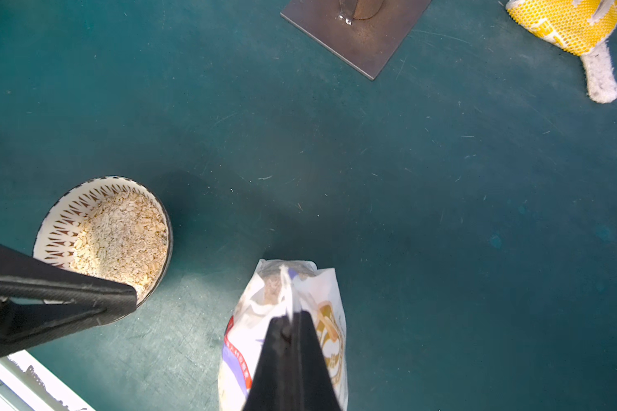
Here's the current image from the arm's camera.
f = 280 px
The axial distance from the jaws to the breakfast bowl at x=105, y=239 is 13.7 cm.
From the hand's current position, the breakfast bowl at x=105, y=239 is to the left.
